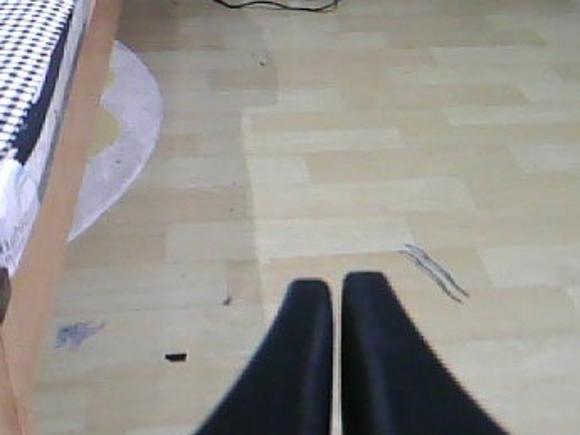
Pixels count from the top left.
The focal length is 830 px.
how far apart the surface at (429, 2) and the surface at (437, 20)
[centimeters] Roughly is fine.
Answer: 17
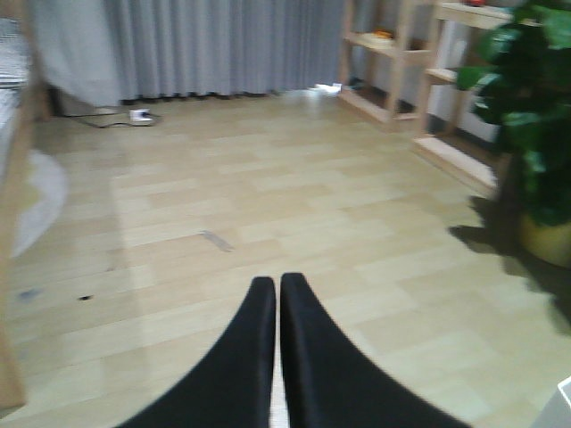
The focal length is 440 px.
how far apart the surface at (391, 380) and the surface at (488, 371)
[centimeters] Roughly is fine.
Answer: 140
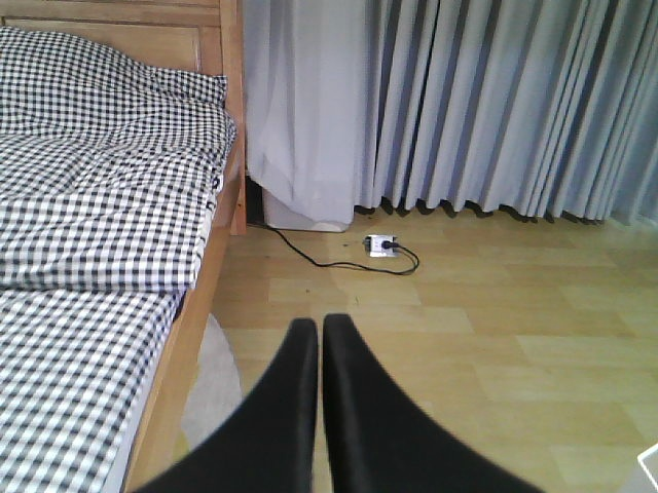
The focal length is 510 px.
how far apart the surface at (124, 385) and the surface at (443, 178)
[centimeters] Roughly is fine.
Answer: 166
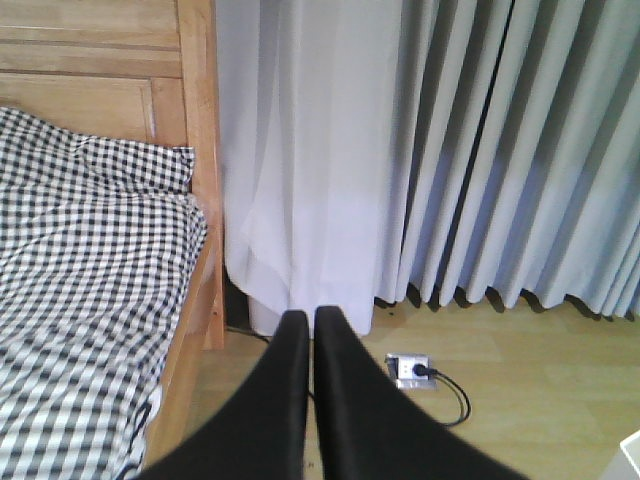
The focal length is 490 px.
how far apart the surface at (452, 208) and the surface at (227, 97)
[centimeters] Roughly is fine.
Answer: 69
